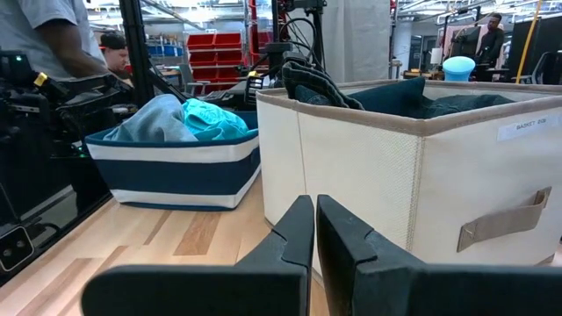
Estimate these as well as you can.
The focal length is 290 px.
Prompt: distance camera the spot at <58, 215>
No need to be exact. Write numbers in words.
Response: fifty-two centimetres

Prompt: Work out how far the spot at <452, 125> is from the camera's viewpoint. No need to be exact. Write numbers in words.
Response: nineteen centimetres

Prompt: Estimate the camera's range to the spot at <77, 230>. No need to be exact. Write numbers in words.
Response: forty-seven centimetres

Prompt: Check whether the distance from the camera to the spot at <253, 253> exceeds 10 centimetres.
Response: no

